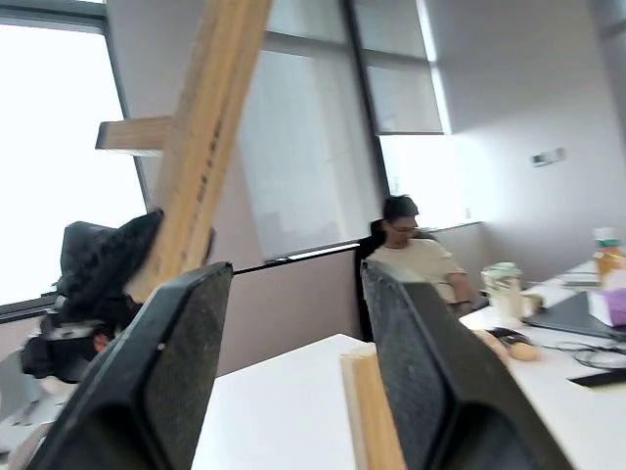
camera distance the point at (197, 187) minus the point at (377, 331)	9.2 centimeters.
the point at (182, 296) distance from viewpoint	7.1 centimeters.
the point at (80, 362) distance from lens	18.2 centimeters.
farther object (the point at (92, 346) | the point at (190, 287))	The point at (92, 346).
the point at (492, 360) camera distance	5.6 centimeters.
spatial distance the point at (197, 187) to the point at (190, 287)	12.2 centimeters.
